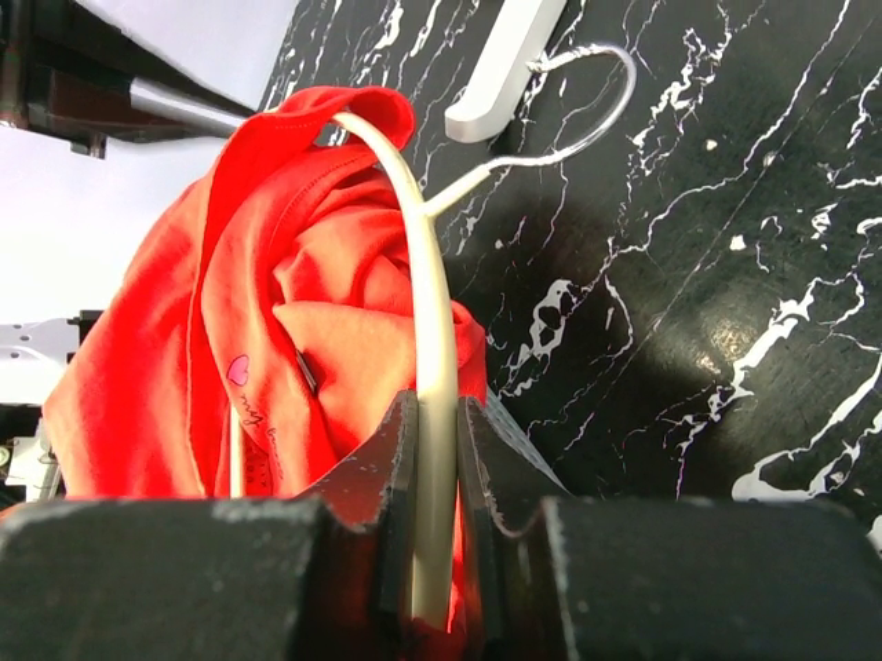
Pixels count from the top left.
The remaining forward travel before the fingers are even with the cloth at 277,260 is 0.087 m.
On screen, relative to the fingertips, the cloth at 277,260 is higher.
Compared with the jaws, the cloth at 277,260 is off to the left.
